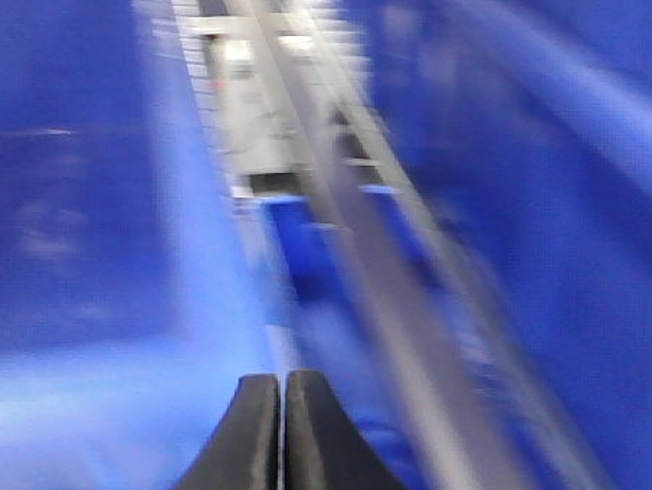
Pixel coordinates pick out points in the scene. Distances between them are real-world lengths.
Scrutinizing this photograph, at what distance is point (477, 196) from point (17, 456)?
14.54 inches

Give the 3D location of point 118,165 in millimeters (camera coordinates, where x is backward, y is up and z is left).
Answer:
(-553, 63, 164)

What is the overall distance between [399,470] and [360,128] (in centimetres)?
40.0

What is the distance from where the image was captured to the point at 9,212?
0.495m

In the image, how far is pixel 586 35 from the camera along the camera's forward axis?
0.348 metres

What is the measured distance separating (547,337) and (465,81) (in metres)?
0.177

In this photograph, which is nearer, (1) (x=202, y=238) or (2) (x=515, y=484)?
(1) (x=202, y=238)

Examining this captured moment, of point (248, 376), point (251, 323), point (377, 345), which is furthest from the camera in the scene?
point (377, 345)

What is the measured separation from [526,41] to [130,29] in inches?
12.87

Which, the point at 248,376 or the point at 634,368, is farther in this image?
the point at 634,368

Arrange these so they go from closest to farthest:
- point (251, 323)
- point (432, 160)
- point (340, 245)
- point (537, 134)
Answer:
point (251, 323) < point (537, 134) < point (340, 245) < point (432, 160)

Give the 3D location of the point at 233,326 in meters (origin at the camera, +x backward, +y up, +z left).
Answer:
(-0.172, -0.020, 0.022)

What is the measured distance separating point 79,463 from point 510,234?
309 millimetres

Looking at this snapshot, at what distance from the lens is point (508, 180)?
16.77 inches

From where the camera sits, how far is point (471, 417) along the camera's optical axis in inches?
14.37

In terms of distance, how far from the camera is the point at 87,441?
161 mm

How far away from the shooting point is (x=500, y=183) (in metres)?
0.439

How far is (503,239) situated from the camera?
0.442m

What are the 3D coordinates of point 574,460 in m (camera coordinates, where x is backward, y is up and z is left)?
(-0.376, -0.110, -0.127)

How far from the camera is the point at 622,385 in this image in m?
0.338

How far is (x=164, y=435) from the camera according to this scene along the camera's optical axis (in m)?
0.176

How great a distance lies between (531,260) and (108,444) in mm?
291

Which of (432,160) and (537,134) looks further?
(432,160)
